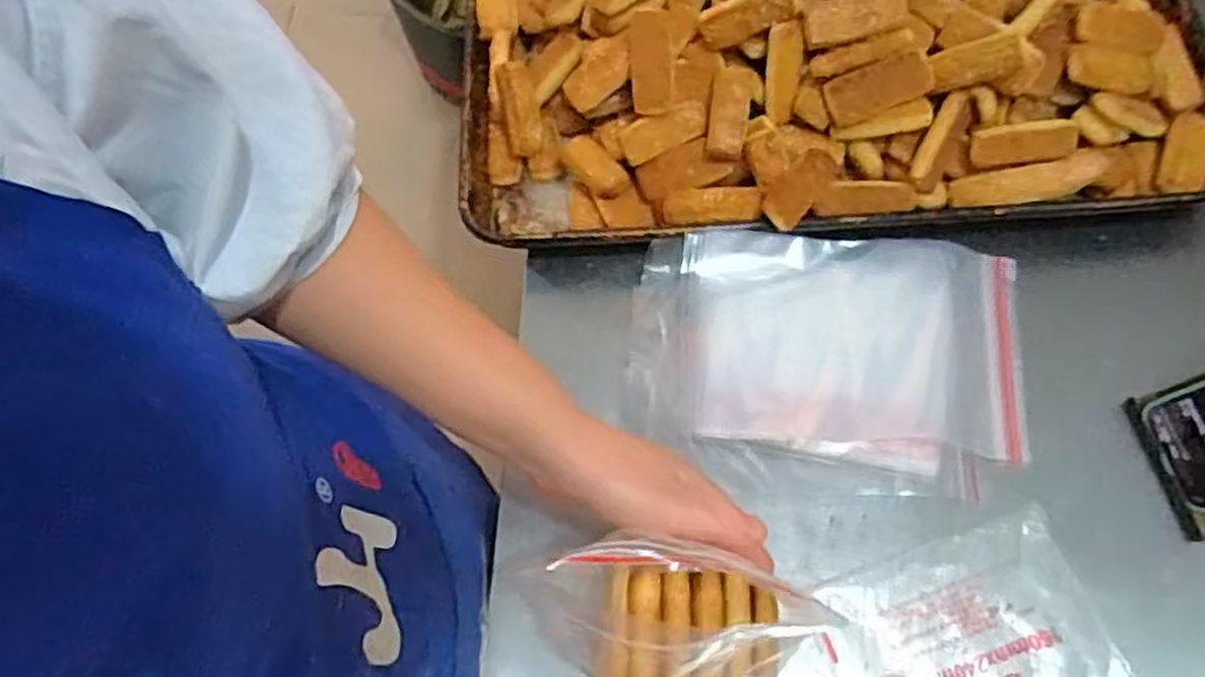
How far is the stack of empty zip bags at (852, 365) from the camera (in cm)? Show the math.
Edges: (627, 365), (1021, 365)
Physical size ~ 28.2 cm
Size in pixels = 1021 - 627 = 394 px
Focal length ~ 800 px
Depth = focal length * physical size / size in pixels = 800 * 28.2 / 394 = 57.3 cm
